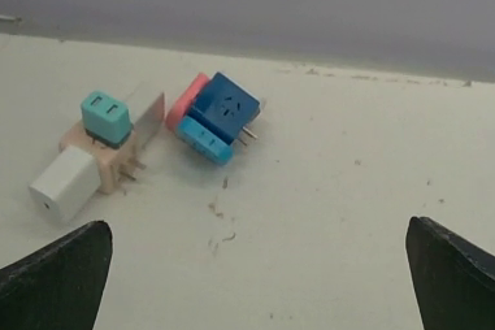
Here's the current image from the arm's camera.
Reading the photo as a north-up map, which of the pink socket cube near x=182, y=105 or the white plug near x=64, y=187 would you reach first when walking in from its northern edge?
the pink socket cube
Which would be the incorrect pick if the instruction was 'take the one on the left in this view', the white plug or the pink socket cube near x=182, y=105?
the pink socket cube
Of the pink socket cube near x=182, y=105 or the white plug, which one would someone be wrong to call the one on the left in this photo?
the pink socket cube
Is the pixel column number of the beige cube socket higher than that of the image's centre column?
no
